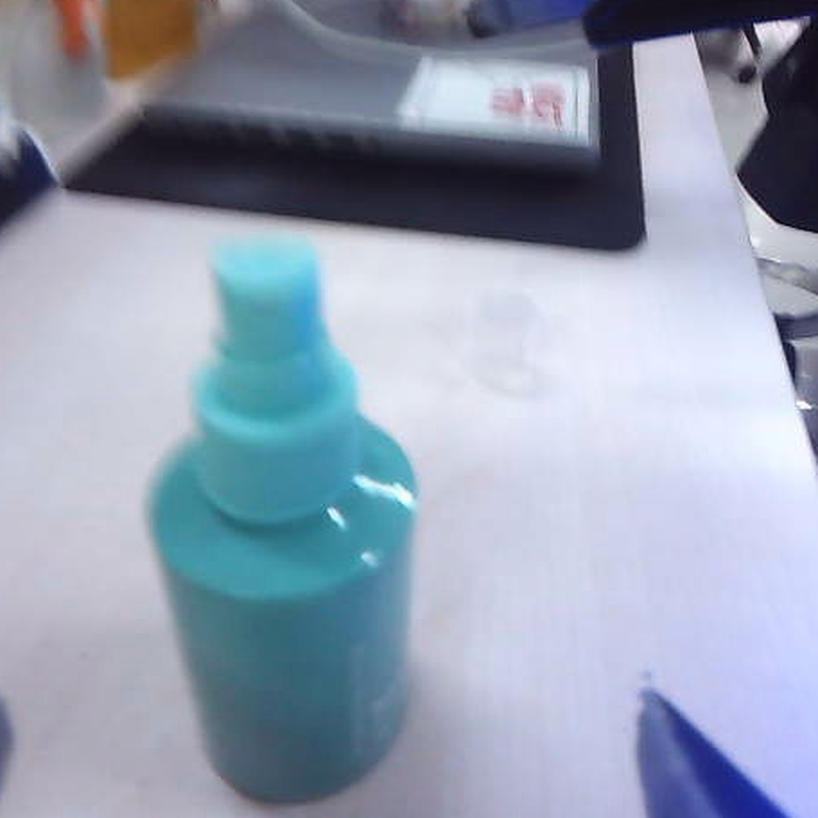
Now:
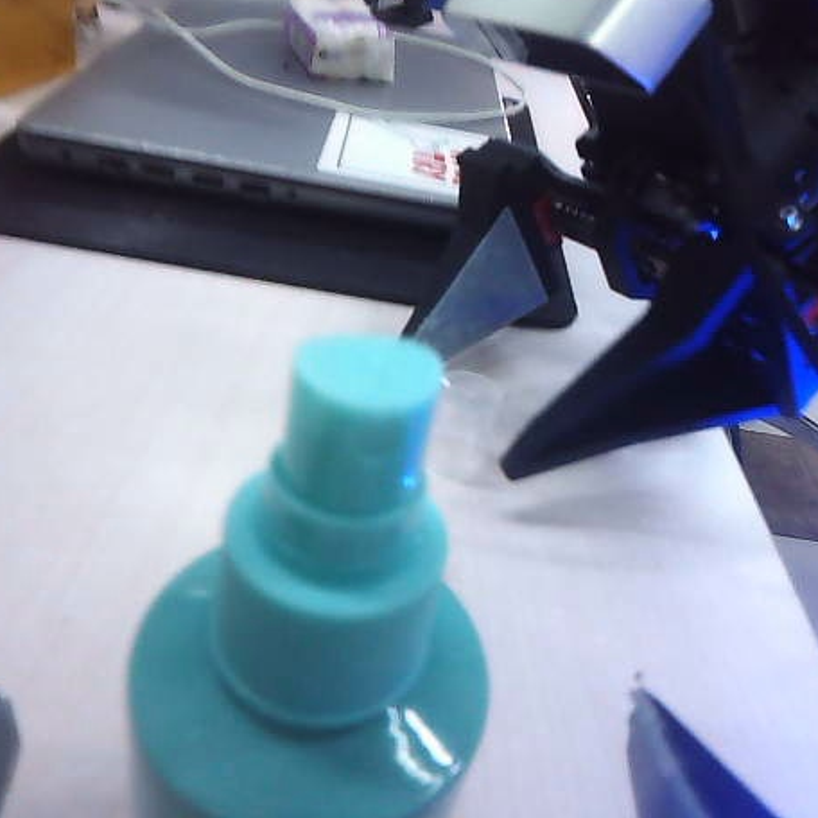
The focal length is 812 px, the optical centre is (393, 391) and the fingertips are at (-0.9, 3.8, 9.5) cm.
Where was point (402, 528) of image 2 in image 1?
[303, 371]
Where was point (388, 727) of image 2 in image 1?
[326, 528]
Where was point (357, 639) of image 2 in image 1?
[282, 454]
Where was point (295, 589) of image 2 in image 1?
[231, 421]
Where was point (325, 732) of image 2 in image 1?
[277, 529]
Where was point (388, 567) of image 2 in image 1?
[299, 402]
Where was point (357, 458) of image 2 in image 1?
[251, 319]
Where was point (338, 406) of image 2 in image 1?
[237, 285]
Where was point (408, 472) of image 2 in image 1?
[301, 333]
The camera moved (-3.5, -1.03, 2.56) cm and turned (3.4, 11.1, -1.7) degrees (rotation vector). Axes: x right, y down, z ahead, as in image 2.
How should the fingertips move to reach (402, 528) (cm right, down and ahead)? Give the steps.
Same point in image 1: (303, 371)
Lens distortion: small
Corrected for the turn = (303, 371) rotated by (-3.4, -11.1, 1.7) degrees = (138, 414)
Parallax in x = 138 - 402 = -264 px
Pixels from centre = 138 - 393 = -255 px
Depth = (focal length * move right - pixels from centre * move ahead) / parallax = (812 * (-3.5) - (-255) * 2.56) / (-264) = (-2842 - (-652.8)) / (-264) = -2189.2 / (-264) = 8.3 cm
Right of the camera = (x - centre x) * depth / focal length = (402 - 393) * 8.3 / 812 = 0.1 cm
Down from the camera = (y - centre y) * depth / focal length = (528 - 391) * 8.3 / 812 = 1.4 cm
From the fingertips = (right, down, depth) - fingertips = (0.1, 1.4, 8.3) - (-0.9, 3.8, 9.5) = (1.0, -2.4, -1.2) cm
Between the fingers? no
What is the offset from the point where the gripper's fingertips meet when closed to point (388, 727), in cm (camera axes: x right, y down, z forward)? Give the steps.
Same point in image 1: (326, 528)
Lens distortion: small
Corrected for the turn = (326, 528) rotated by (-3.4, -11.1, 1.7) degrees = (156, 580)
Parallax in x = 156 - 388 = -232 px
Pixels from centre = 156 - 393 = -237 px
Depth = (focal length * move right - pixels from centre * move ahead) / parallax = (812 * (-3.5) - (-237) * 2.56) / (-232) = (-2842 - (-606.72)) / (-232) = -2235.28 / (-232) = 9.6 cm
Right of the camera = (x - centre x) * depth / focal length = (388 - 393) * 9.6 / 812 = -0.1 cm
Down from the camera = (y - centre y) * depth / focal length = (727 - 391) * 9.6 / 812 = 4.0 cm
From the fingertips = (right, down, depth) - fingertips = (-0.1, 4.0, 9.6) - (-0.9, 3.8, 9.5) = (0.8, 0.2, 0.1) cm
Between the fingers? yes
